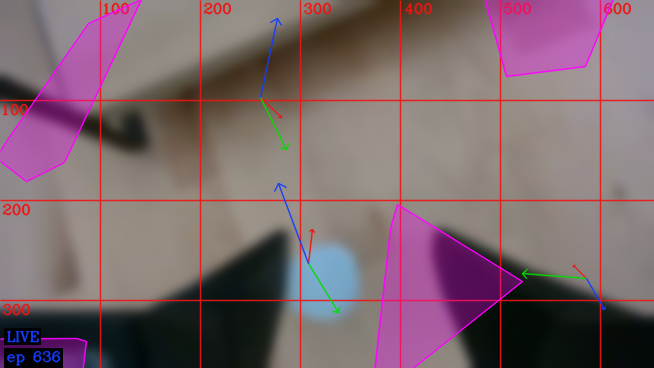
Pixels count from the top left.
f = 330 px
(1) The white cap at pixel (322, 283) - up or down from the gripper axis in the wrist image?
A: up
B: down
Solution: B
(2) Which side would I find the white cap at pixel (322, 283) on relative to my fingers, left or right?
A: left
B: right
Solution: A
